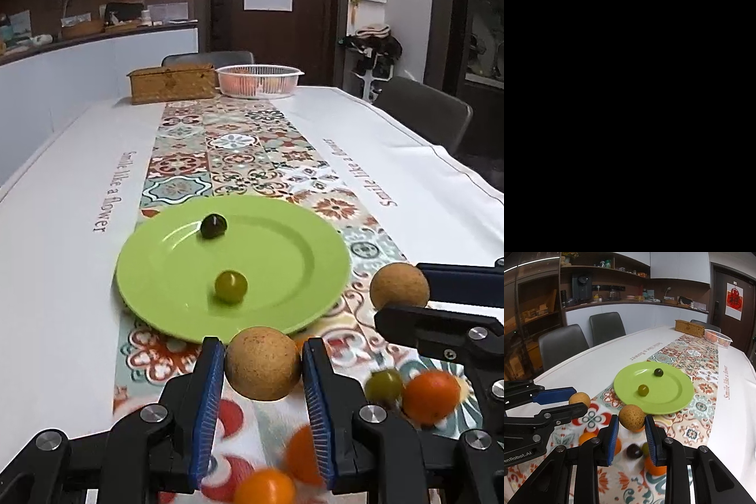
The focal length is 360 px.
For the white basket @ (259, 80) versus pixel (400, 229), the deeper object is the white basket @ (259, 80).
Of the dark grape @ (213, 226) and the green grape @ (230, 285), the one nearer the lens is the green grape.
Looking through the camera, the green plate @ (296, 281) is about 32 cm away.
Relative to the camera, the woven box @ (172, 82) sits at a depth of 94 cm.
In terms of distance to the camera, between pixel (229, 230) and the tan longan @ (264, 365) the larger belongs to pixel (229, 230).
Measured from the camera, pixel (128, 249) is 34 cm away.
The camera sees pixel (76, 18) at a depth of 160 cm.
